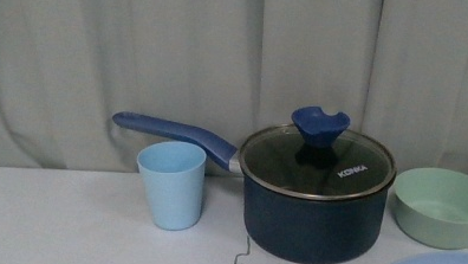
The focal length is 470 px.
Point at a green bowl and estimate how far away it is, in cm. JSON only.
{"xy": [444, 207], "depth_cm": 59.2}
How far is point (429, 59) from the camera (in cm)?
52.3
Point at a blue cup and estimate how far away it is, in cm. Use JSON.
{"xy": [182, 194], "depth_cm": 52.0}
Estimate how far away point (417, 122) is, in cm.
57.5
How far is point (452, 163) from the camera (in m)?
0.617
